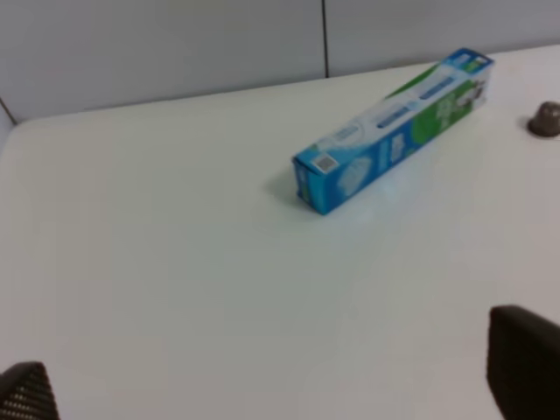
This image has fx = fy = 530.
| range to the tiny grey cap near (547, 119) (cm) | 54.8 |
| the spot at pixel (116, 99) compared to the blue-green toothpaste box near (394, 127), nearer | blue-green toothpaste box near (394, 127) |
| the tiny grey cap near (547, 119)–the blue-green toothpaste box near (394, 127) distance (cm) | 16.9 |
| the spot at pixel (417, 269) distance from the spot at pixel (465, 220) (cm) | 7.5 |
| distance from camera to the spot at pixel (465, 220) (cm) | 49.8 |
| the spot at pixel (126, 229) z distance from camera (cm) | 53.1 |
